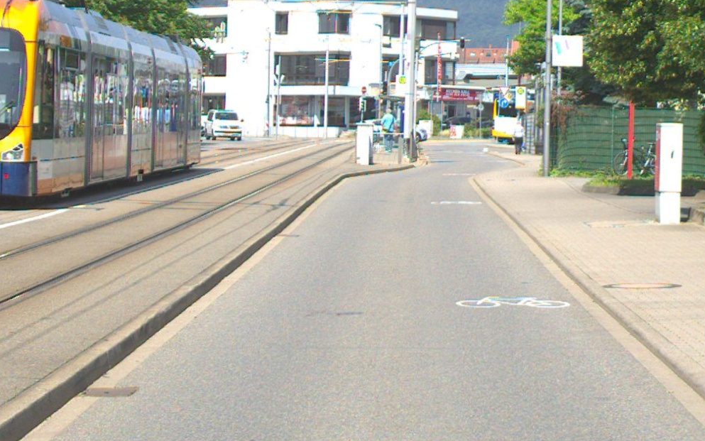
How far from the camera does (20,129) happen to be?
36.6m

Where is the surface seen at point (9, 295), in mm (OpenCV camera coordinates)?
(-2602, 566, 18527)

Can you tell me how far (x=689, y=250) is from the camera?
1093 inches

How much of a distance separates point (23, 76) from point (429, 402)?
25.7 metres

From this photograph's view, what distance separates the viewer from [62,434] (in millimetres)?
11846

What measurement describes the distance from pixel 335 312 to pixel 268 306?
685mm

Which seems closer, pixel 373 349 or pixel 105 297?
pixel 373 349

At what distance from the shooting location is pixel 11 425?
36.8ft

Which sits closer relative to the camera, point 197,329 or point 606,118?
point 197,329

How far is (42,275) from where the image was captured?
69.6 ft

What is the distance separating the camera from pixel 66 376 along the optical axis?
13423 millimetres

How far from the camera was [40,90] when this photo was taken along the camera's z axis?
37.9 metres

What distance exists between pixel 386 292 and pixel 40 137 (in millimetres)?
15807

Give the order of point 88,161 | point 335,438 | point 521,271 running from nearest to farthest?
point 335,438, point 521,271, point 88,161

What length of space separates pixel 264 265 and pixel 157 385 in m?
11.4

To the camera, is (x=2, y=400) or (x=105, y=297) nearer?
(x=2, y=400)

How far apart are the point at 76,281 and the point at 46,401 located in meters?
8.09

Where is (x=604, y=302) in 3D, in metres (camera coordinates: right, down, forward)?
(2.14, 0.69, 20.61)

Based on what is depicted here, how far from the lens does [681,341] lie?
16.3 m

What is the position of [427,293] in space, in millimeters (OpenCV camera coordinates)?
(659, 644, 21515)

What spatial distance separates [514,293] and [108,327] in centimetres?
628

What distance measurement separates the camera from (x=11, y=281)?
66.6ft

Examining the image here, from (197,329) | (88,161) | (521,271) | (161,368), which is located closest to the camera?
(161,368)
